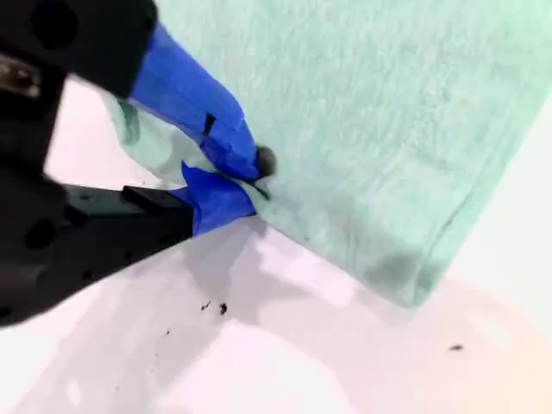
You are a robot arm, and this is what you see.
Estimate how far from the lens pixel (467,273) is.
105mm

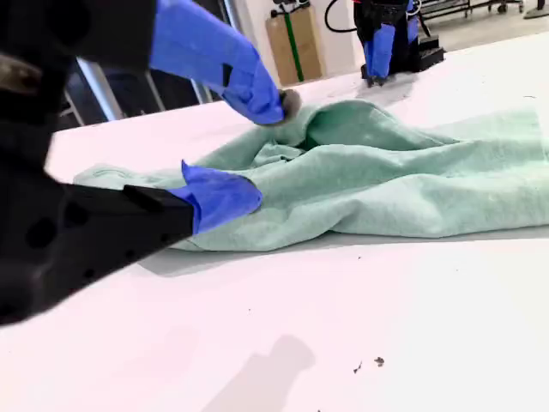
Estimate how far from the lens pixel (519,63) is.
358mm

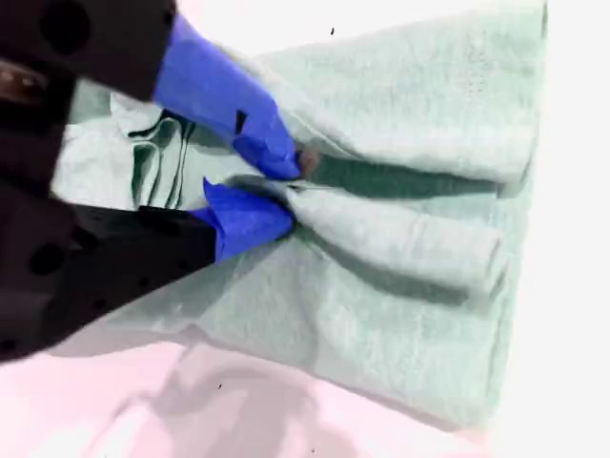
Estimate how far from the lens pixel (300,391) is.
149mm

